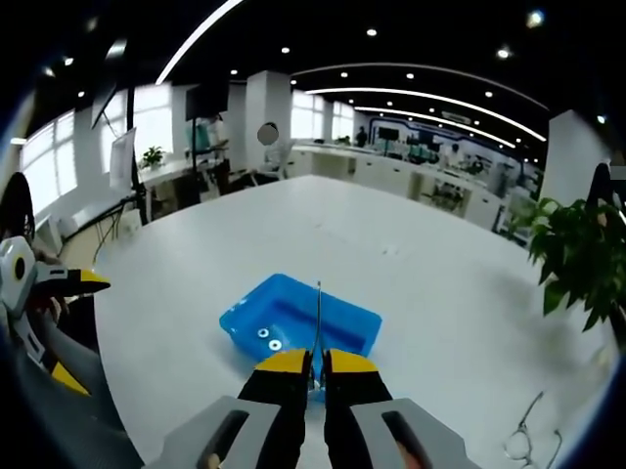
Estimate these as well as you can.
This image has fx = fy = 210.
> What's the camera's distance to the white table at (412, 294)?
13.9 inches.
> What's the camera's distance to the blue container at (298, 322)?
11.3 inches.
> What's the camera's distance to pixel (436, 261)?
17.9 inches.
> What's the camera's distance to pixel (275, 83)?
117.3 inches.
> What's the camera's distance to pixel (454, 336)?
10.4 inches.
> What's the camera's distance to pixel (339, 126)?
213.6 inches.
